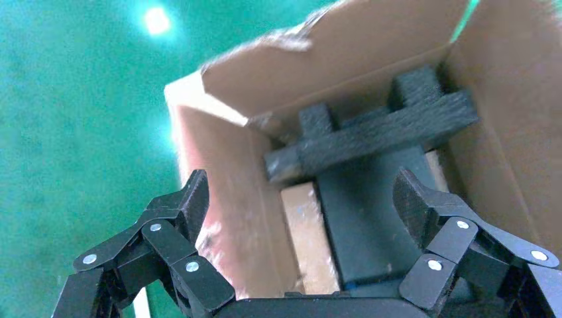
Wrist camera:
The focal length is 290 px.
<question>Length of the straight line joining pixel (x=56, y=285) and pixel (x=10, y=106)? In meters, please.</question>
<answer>0.344 m.</answer>
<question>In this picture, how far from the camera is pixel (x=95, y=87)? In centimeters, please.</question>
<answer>49.7 cm.</answer>
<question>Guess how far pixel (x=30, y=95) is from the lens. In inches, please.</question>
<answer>20.9 in.</answer>
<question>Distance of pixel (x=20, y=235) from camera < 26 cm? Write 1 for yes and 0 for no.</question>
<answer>0</answer>
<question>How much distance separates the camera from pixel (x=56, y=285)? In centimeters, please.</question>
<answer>50.8 cm.</answer>
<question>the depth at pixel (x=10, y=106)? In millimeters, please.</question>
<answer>540 mm.</answer>
